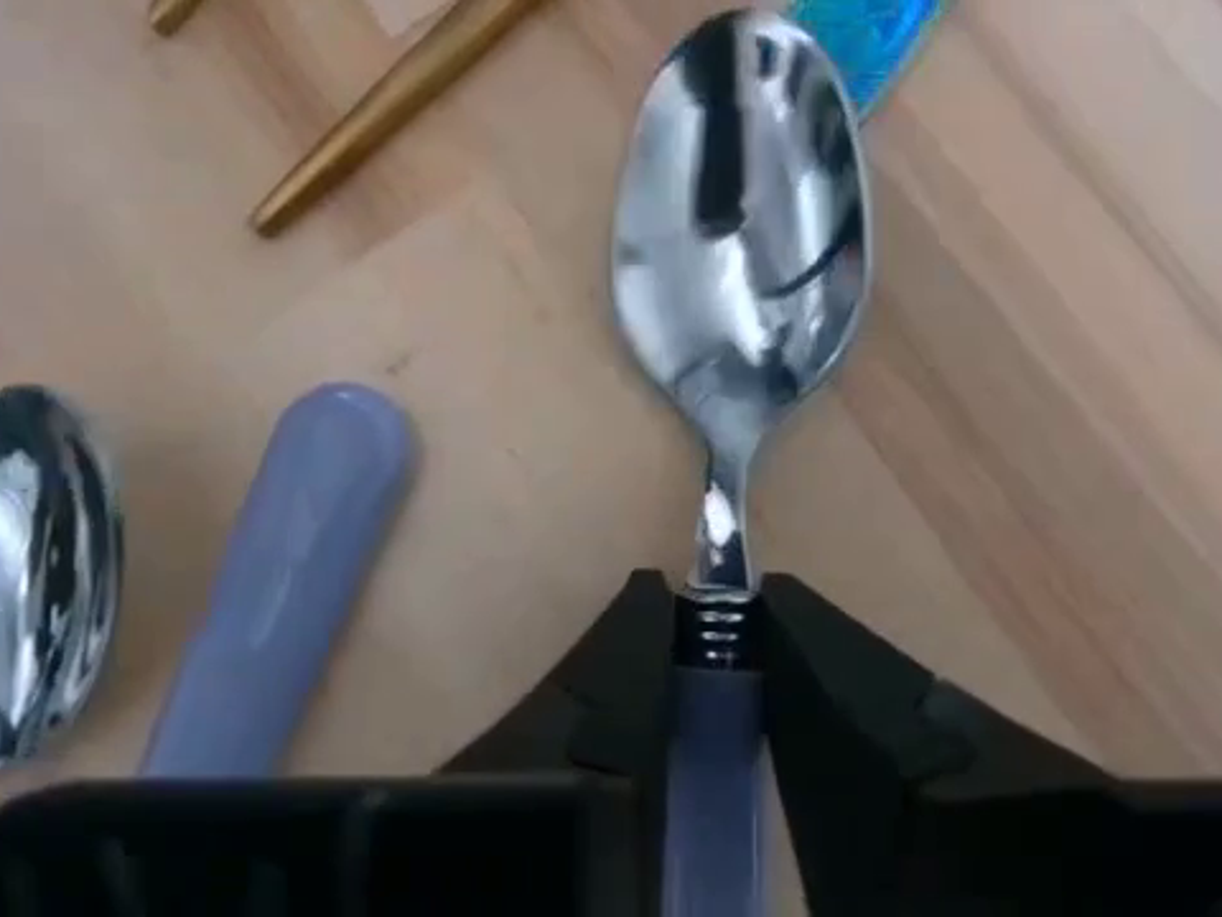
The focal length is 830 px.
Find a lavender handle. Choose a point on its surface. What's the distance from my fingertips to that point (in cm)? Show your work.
Where the fingertips would meet: pixel (728, 603), depth ≈ 10.9 cm
Lavender handle: pixel (276, 599), depth ≈ 10.4 cm
Forward = object depth − fingertip depth = 10.4 − 10.9 = -0.5 cm
Right of the fingertips ≈ -5.7 cm
Down from the fingertips ≈ -0.1 cm
Total distance = √(forward² + right² + down²) = √((-0.5)² + (-5.7)² + (-0.1)²) = 5.7 cm
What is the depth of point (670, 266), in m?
0.10
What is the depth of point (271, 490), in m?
0.10
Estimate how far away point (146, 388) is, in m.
0.11
